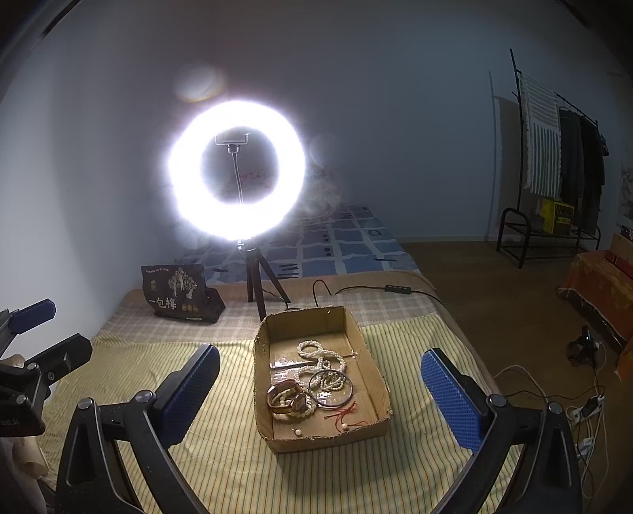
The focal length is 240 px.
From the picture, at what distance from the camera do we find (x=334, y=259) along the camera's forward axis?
2.857ft

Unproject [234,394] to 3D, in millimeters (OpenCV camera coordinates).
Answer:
(-144, 205, 367)

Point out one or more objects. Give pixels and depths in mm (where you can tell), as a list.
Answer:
- shallow cardboard box (380, 429): 264 mm
- small tripod (257, 284): 534 mm
- clothes rack (523, 232): 1255 mm
- white pearl necklace (322, 362)
- switch (395, 289): 620 mm
- red cord (347, 411)

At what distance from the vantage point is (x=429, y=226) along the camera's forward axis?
1.784 m

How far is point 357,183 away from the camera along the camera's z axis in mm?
1640

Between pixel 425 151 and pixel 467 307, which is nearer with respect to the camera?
pixel 467 307

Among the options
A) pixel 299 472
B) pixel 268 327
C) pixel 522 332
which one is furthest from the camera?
pixel 522 332

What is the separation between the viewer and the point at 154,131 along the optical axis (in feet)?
2.491

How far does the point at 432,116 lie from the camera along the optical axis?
1.373 m

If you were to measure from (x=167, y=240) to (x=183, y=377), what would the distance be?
3.599ft

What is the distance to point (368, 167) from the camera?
1.582 meters

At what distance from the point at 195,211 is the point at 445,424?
591mm

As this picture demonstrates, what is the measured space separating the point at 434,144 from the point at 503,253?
3.363 feet

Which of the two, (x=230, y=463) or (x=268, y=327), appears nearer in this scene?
(x=230, y=463)

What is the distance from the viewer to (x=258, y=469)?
246 millimetres

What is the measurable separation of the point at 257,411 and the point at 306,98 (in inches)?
68.70

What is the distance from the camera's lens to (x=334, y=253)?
933mm

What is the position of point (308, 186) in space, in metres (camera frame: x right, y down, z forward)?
(-0.045, -0.442, 1.162)
